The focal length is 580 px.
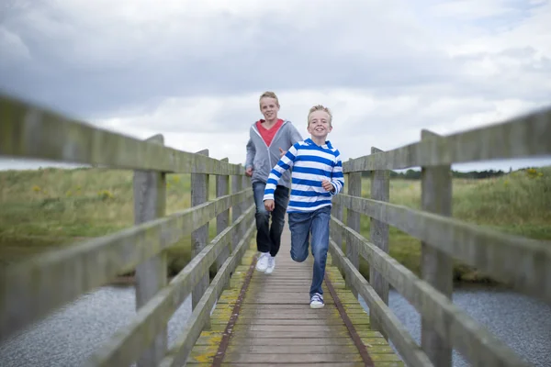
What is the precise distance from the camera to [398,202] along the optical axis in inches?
986

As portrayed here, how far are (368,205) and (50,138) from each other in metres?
3.20

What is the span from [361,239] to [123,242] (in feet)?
10.1

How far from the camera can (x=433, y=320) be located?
2.75m

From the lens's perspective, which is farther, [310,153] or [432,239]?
[310,153]

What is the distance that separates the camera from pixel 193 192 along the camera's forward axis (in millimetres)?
4684

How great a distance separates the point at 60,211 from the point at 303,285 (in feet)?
79.9

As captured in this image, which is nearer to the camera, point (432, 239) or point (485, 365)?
point (485, 365)

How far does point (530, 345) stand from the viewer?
16.4m

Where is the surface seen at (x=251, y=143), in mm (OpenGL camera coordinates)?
(-281, 461, -6676)

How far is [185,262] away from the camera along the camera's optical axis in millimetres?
18578

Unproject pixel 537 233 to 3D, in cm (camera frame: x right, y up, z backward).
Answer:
(969, -185, -2138)

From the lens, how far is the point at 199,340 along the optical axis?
14.3ft

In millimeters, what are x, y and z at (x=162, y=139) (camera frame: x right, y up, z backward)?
(-600, 231, -3061)

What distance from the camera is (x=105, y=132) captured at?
2.16m

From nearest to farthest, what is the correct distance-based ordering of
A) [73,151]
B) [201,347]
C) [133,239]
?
[73,151] → [133,239] → [201,347]

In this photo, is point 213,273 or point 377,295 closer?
point 377,295

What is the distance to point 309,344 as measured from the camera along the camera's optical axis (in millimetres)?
4219

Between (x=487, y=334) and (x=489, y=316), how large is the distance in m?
17.9

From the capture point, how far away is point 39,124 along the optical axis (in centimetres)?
169

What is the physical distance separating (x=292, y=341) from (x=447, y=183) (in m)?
1.96

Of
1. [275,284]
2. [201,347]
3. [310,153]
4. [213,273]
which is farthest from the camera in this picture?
[213,273]

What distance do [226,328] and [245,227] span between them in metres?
4.15
